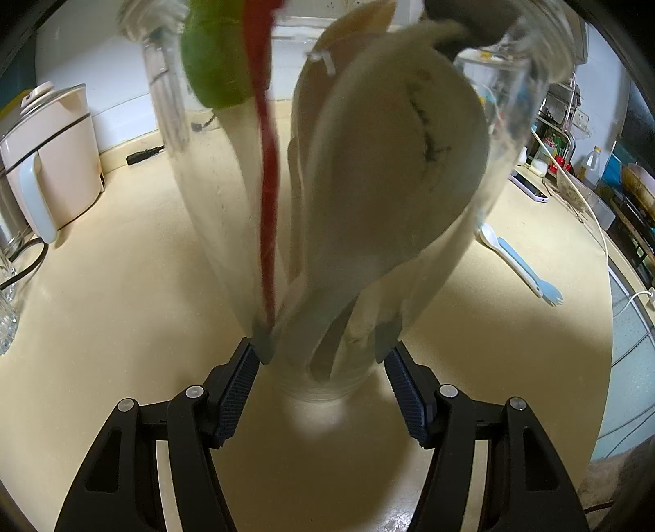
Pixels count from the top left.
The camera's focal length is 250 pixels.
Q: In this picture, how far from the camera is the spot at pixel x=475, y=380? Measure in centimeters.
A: 12.4 cm.
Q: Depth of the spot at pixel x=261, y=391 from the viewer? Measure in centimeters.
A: 12.1 cm.
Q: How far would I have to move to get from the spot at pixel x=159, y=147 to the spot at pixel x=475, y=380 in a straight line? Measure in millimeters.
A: 541 mm.
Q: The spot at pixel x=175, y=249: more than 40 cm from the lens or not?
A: No.
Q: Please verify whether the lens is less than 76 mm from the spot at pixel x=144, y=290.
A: No.
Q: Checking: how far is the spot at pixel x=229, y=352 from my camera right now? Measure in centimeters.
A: 13.4 cm.
